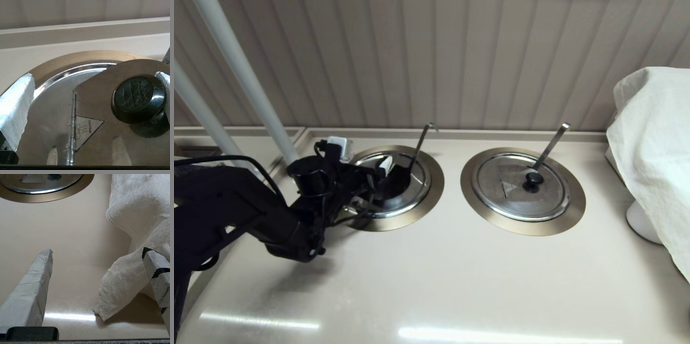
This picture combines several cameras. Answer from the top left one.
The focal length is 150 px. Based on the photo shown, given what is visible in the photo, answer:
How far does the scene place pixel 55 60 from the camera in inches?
9.25

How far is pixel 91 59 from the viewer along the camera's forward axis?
0.237 meters

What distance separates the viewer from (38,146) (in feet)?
0.491

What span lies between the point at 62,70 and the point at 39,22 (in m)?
0.141

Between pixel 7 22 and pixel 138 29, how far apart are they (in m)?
0.250

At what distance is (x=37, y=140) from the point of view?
0.153 meters

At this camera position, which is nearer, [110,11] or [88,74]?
[88,74]

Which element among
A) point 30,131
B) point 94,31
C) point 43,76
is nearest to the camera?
point 30,131

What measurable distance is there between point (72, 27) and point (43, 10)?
0.229 feet

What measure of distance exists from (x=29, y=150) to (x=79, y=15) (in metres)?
0.259

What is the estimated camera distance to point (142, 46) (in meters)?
0.281

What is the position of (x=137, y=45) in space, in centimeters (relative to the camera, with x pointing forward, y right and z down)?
(28.2, 9.5, -7.2)

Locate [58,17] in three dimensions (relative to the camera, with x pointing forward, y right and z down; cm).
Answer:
(29.8, -5.1, -13.2)

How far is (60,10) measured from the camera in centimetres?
29.2

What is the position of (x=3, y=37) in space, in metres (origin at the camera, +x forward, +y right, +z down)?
(0.257, -0.138, -0.081)

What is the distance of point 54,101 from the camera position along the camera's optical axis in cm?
18.6

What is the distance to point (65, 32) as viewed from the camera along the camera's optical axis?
10.71 inches

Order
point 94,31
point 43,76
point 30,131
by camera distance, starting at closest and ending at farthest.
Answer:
point 30,131 < point 43,76 < point 94,31

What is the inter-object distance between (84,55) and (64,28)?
69mm

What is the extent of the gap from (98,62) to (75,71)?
0.127 feet

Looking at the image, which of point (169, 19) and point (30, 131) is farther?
point (169, 19)

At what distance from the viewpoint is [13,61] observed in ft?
0.793
